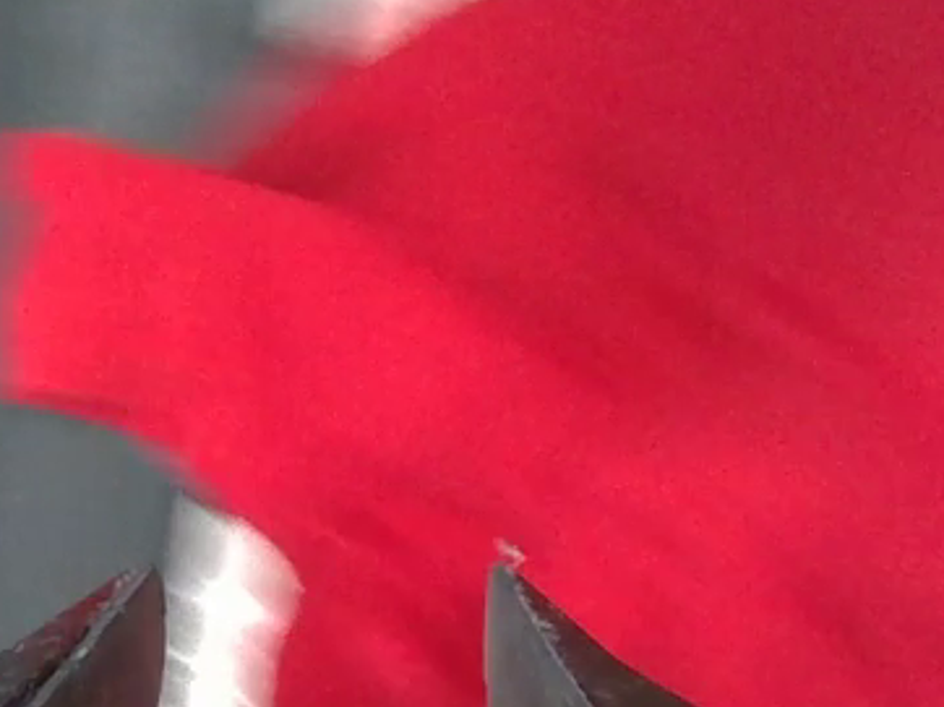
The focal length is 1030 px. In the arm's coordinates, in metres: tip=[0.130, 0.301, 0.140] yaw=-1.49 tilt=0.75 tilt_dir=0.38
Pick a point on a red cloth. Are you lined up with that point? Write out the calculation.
Red cloth: pixel (721, 277)
Spot straight below the gripper: (463, 464)
Gap right in the picture ≈ 0.061 m
Gap up in the picture ≈ 0.047 m
Picture right, in the arm's axes = (cos(yaw), sin(yaw)) = (cos(-1.49), sin(-1.49)) = (0.081, -0.997)
Picture up, in the arm's axes = (-sin(yaw), cos(yaw)) = (0.997, 0.081)
Move = gap right * picture right + gap up * picture up = 0.061 * (0.081, -0.997) + 0.047 * (0.997, 0.081) = (0.052, -0.057) m
Goal = tip + move = (0.130, 0.301) + (0.052, -0.057) = (0.182, 0.244) m
Distance to move = sqrt(0.052^2 + (-0.057)^2) = 0.077 m
Lined up (within 0.02 m)? 0.077 >= 0.02, so no
